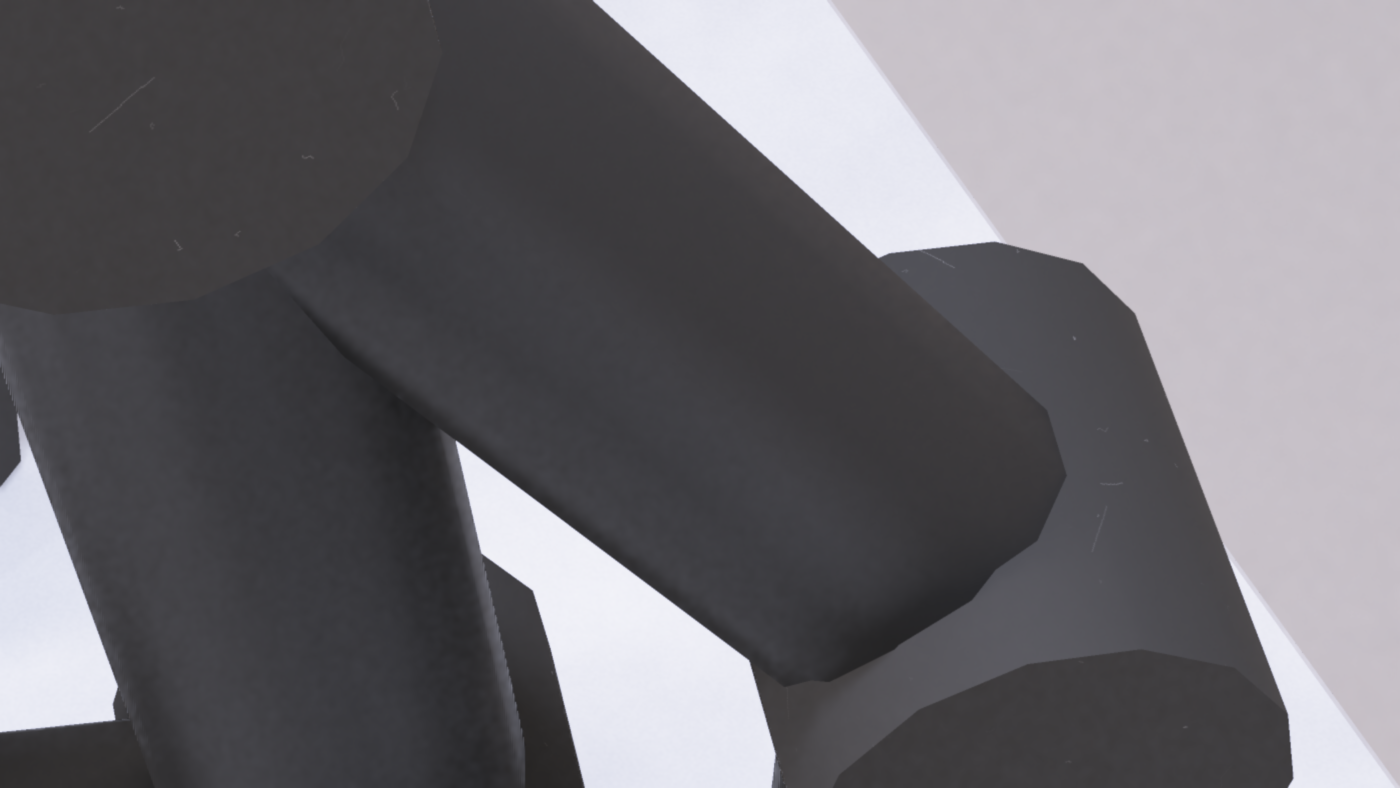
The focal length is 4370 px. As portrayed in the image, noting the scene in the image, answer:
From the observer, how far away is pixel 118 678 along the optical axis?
1.901ft

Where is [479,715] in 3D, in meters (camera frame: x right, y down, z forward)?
(-0.030, 0.043, 0.588)

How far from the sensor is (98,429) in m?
0.510

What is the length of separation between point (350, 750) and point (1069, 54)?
1341mm

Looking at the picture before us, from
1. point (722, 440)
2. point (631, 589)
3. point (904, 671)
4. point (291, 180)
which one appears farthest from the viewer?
point (631, 589)

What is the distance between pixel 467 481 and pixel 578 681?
4.9 centimetres

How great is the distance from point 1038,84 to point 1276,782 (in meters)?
1.300

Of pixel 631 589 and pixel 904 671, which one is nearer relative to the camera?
pixel 904 671

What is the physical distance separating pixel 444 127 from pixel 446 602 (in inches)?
4.06

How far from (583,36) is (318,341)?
47 mm

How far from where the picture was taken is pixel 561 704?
646 millimetres

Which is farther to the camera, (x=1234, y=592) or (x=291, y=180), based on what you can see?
(x=1234, y=592)

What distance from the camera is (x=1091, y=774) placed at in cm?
57.1

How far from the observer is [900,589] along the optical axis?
0.552m

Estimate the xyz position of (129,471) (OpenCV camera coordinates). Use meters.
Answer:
(-0.067, 0.009, 0.516)

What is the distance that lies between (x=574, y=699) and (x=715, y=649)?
1.07 inches

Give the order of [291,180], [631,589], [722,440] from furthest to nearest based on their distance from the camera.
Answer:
[631,589] → [722,440] → [291,180]

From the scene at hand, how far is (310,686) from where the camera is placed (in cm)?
55.4

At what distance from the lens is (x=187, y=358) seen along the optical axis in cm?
49.7

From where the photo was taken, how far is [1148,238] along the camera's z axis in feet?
5.933

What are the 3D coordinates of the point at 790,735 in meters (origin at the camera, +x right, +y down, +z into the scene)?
(0.012, 0.045, 0.575)

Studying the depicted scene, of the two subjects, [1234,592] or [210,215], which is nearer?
[210,215]

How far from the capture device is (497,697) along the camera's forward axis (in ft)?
1.946
